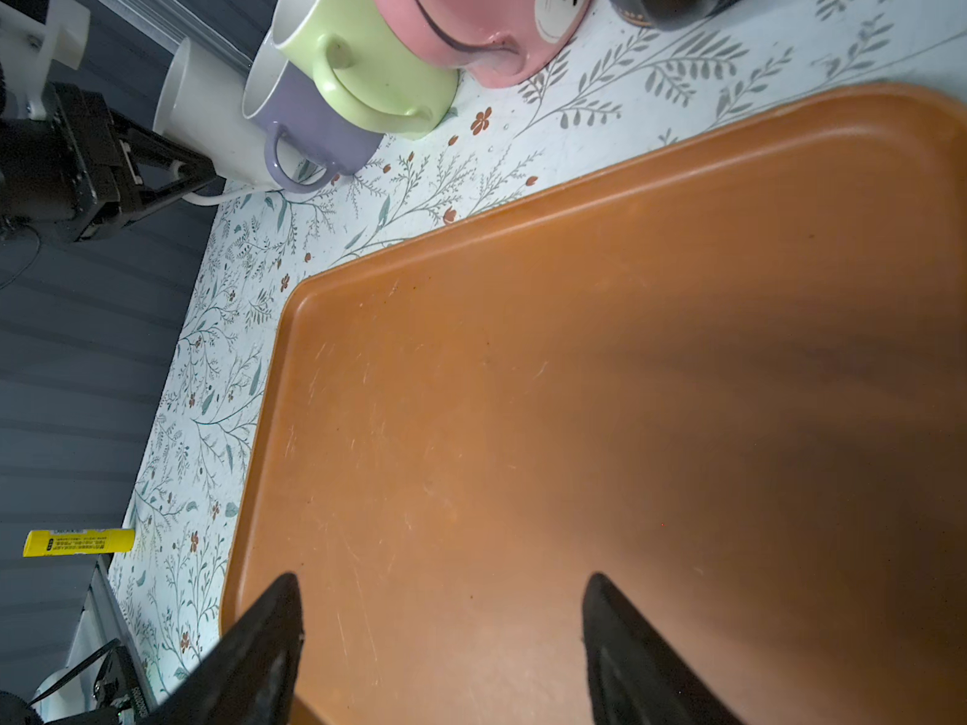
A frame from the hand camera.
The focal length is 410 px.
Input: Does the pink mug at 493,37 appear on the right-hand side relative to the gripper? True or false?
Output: True
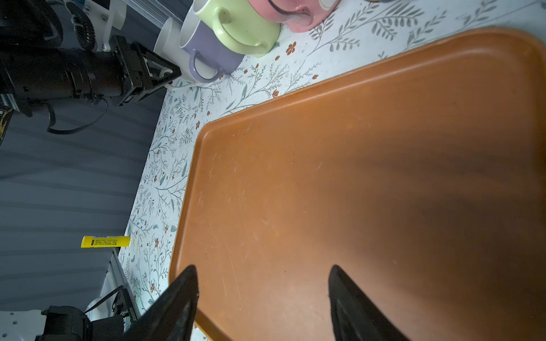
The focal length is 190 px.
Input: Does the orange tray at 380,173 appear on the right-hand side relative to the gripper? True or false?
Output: True
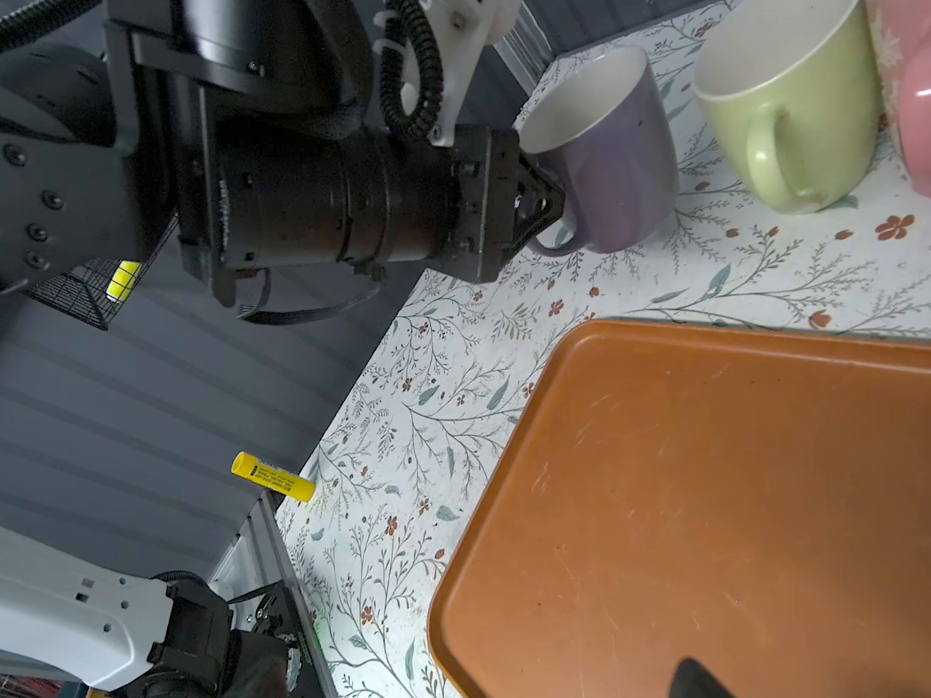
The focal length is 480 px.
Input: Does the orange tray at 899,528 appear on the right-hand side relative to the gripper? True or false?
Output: True
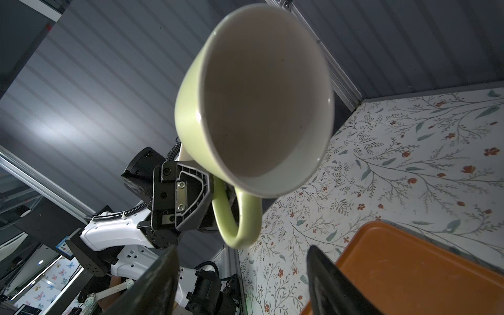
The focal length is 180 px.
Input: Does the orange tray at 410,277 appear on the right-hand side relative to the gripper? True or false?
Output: True
